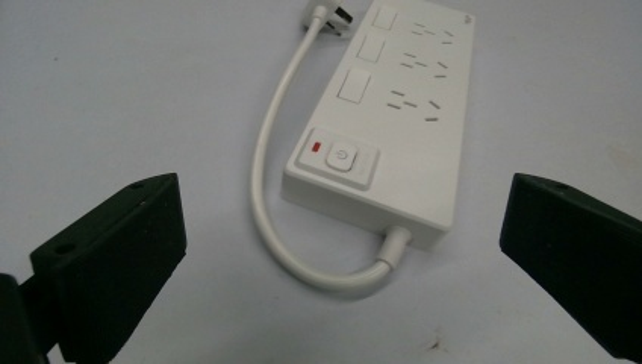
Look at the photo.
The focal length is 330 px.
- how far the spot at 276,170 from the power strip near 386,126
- They're about 0.068 m apart.
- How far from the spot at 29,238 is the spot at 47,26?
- Somewhere around 0.172 m.
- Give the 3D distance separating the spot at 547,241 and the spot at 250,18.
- 0.270 m or so.
